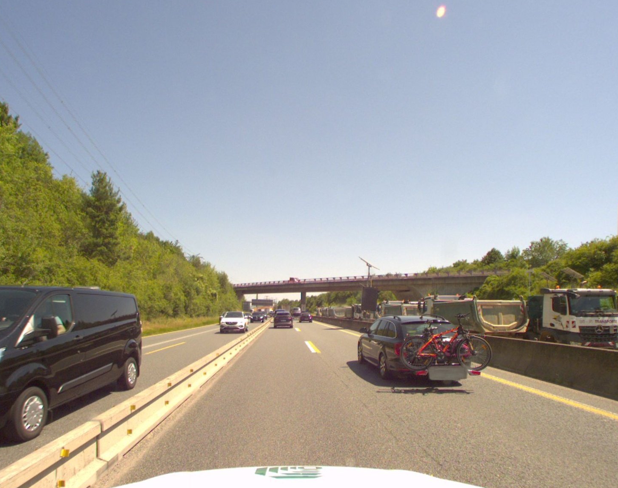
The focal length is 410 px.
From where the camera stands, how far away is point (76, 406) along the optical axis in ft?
18.4

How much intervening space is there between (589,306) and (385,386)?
1564 cm

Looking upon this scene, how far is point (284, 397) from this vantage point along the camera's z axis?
702 cm

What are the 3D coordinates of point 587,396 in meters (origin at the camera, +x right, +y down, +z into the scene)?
(4.92, 2.70, 7.38)

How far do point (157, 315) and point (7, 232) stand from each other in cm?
2326

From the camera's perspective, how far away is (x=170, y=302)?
4575 centimetres

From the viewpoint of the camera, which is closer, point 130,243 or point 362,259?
point 362,259

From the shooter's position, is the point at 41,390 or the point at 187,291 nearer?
the point at 41,390

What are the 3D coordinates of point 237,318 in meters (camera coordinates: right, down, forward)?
(-5.56, 5.60, 30.51)

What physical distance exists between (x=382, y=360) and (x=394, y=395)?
82.8 inches

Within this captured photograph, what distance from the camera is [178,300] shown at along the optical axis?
156 feet

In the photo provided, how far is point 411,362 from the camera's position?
7.67 meters

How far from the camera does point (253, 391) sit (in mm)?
7485

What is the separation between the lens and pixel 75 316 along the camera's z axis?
5.64m

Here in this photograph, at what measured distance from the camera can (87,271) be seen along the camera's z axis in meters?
26.8

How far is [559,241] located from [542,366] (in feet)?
273

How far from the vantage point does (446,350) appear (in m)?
7.75

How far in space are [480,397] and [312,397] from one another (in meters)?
2.94

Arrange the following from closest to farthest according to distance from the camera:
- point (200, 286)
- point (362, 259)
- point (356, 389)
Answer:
point (356, 389) < point (362, 259) < point (200, 286)

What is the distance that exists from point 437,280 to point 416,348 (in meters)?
77.0

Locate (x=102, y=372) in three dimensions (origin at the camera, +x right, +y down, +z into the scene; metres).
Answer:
(-3.49, 2.12, 6.47)

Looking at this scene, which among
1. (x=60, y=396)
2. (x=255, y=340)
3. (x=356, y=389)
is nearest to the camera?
(x=60, y=396)

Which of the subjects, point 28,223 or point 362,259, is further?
point 362,259
